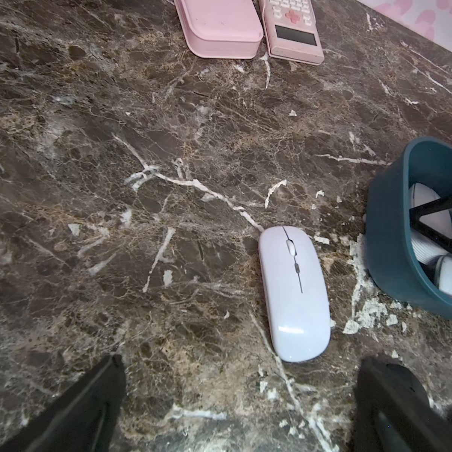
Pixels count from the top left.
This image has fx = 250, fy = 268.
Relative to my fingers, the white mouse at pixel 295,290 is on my right.
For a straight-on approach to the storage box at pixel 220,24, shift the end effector 2 cm to the left and 15 cm up.
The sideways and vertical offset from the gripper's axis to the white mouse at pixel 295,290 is 5 cm to the right and 5 cm down.
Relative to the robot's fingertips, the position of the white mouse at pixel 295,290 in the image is higher.
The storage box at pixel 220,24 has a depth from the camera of 28 cm.
